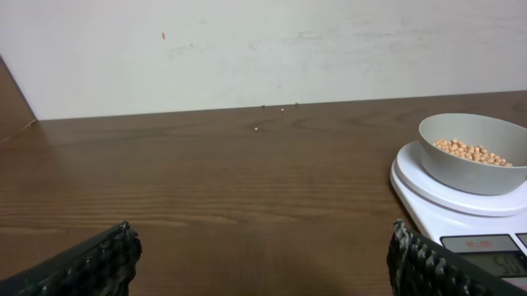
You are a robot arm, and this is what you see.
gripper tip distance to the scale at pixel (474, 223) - 0.28 m
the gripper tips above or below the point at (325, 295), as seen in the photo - above
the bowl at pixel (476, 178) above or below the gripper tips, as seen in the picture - above
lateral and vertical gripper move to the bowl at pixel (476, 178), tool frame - right by 0.21 m, then down by 0.07 m
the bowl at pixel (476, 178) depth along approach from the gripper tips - 0.15 m
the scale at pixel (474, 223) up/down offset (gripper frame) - down by 0.11 m
